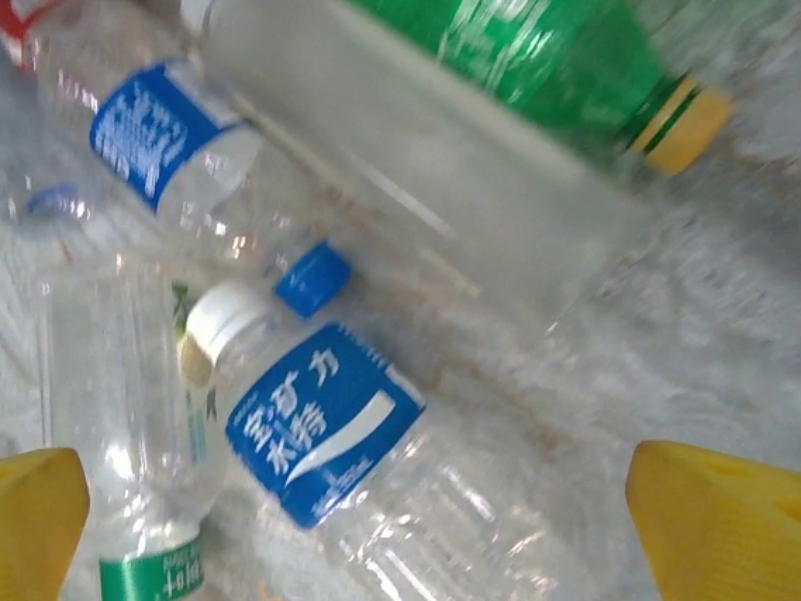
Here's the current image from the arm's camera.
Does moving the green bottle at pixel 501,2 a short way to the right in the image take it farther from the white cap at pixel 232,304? yes
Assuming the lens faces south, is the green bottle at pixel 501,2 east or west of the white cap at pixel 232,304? west
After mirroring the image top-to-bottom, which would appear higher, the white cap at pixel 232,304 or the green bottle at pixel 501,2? the white cap
